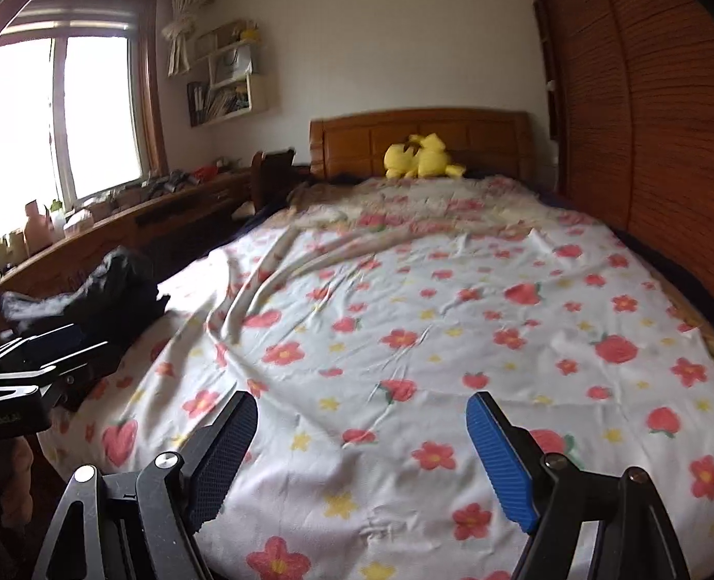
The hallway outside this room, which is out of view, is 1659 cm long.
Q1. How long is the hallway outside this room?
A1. The hallway outside this room is 1659 cm long.

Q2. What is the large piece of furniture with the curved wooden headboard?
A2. A bed

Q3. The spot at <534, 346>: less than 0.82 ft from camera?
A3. No

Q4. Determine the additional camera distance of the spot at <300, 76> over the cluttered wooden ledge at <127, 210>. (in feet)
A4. Roughly 2.2 ft

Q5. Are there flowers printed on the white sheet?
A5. Yes, there are

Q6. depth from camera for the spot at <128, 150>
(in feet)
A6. Roughly 4.7 ft

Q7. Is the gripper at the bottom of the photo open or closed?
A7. Open

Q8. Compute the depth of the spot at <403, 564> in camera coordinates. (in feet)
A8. Roughly 0.6 ft

